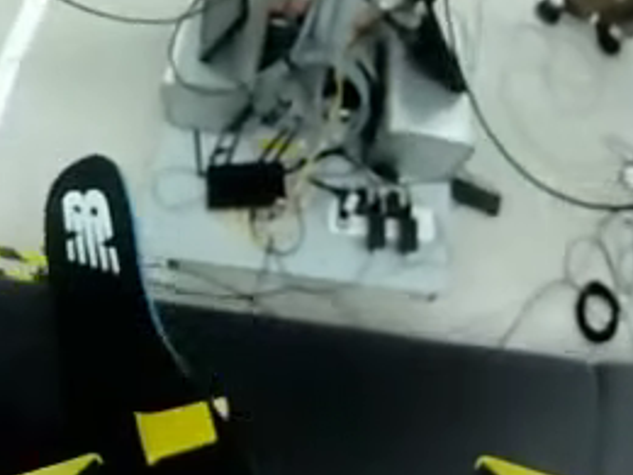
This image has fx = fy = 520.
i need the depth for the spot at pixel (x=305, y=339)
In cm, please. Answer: Looks like 56.4 centimeters.
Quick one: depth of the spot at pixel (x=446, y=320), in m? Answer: Roughly 1.387 meters from the viewpoint.
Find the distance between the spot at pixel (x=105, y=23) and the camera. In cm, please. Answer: Roughly 153.4 centimeters from the viewpoint.
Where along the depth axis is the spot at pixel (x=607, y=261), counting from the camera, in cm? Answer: Around 153.9 centimeters.
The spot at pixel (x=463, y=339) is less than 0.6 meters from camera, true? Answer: No
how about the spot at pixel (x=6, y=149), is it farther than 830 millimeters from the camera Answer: Yes
